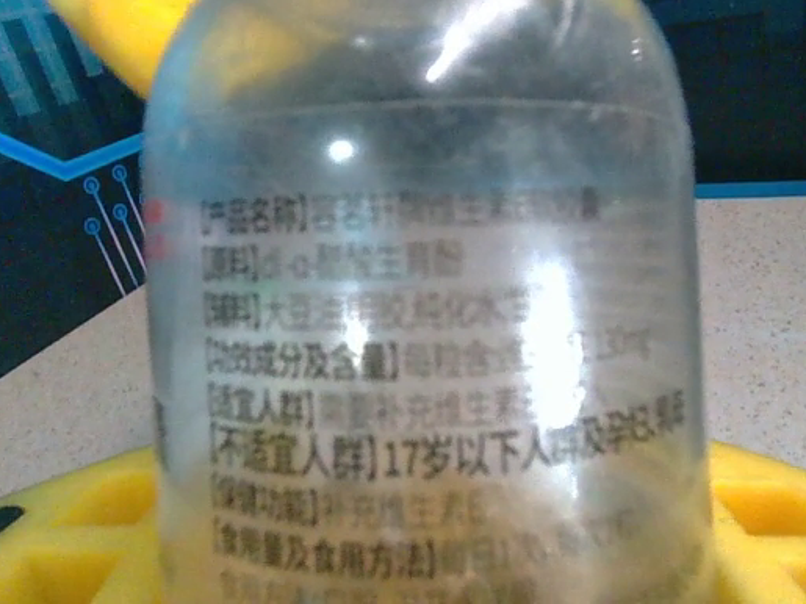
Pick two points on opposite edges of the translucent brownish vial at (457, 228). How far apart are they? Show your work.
Physical size: about 5.2 cm
Edge pixels: (146, 235), (695, 223)
Size in pixels = sqrt((695 - 146)^2 + (235 - 223)^2) = 549 px
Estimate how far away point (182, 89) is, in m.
0.055
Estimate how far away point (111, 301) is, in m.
0.654
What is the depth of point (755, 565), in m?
0.052
